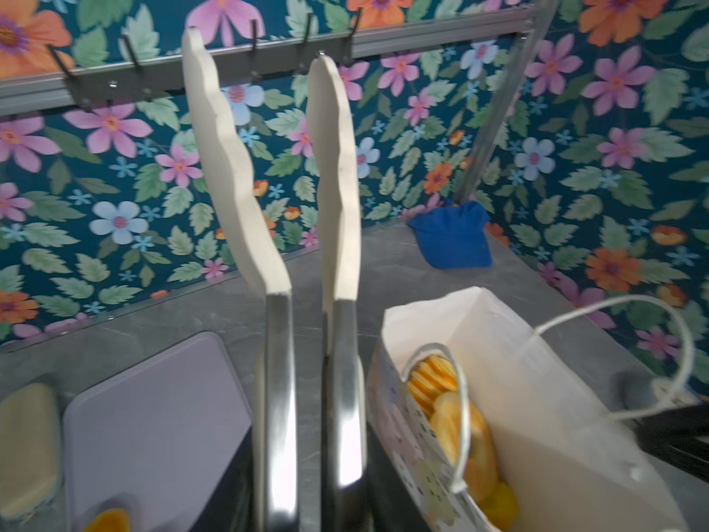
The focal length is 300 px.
Prompt: How far into the scene is the surface at (235, 302), counting from the camera? (in inches)
Response: 23.9

Prompt: Which is farther out, the surface at (596, 209) or the surface at (35, 494)?
Response: surface at (596, 209)

Prompt: does the surface at (590, 346) exceed 50 in in distance from the camera
Response: no

Prompt: Please give distance of the surface at (35, 494) from the surface at (590, 346). (in inches)
Response: 36.6

Prompt: Can you measure the surface at (235, 302) to the surface at (83, 356)? (in inches)
Response: 11.6

Prompt: Tell me the distance from the viewpoint to the surface at (484, 17). (in inches)
Response: 22.5

Prompt: In three-dimensional space, how far apart are the surface at (484, 17) and the surface at (470, 193)? (in inches)
Response: 16.3

